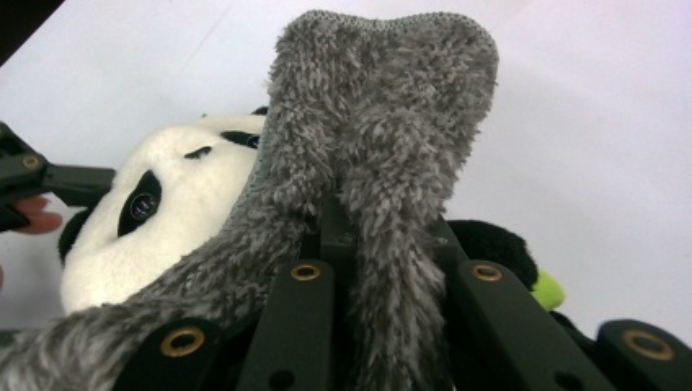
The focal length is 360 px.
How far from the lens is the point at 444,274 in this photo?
0.247 feet

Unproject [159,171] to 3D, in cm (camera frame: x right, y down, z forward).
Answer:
(-7.6, -1.0, 14.4)

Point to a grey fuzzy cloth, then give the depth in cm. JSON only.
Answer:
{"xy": [384, 105], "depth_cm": 9.1}

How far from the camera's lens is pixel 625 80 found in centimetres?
19.8

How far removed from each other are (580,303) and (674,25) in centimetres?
16.8

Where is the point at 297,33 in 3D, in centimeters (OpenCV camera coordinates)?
(-1.4, -4.8, 10.5)

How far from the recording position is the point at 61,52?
0.964ft

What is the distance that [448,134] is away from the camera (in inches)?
3.51

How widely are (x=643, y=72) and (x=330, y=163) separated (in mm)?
208

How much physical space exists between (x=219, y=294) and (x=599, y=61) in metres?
0.24

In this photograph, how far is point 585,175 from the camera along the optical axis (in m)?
0.19

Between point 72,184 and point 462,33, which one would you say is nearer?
point 462,33

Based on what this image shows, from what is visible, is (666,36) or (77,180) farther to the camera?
(666,36)

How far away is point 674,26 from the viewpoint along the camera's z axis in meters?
0.20

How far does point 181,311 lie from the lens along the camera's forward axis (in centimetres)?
7.8

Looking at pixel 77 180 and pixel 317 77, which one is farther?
pixel 77 180

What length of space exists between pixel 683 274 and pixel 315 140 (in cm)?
19.3

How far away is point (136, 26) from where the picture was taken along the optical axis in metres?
0.28
